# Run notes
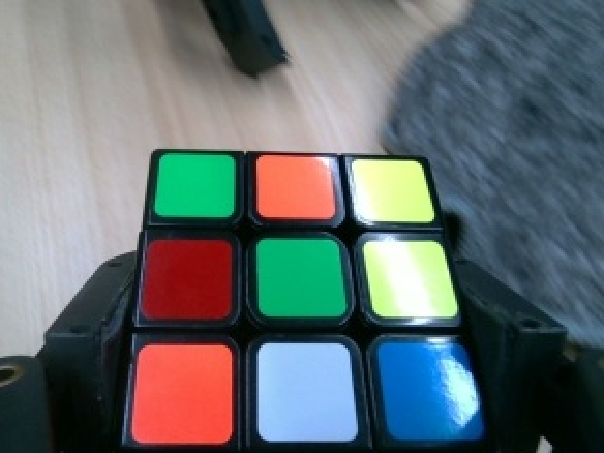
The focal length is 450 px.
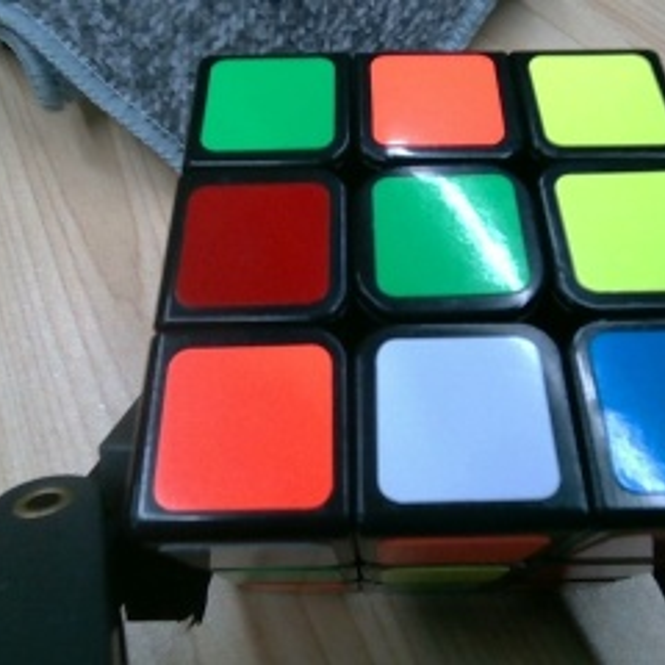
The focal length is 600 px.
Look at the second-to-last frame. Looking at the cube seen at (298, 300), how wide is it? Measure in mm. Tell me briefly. Around 18mm across.
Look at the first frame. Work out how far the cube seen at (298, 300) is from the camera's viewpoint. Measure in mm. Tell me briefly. 81mm, roughly.
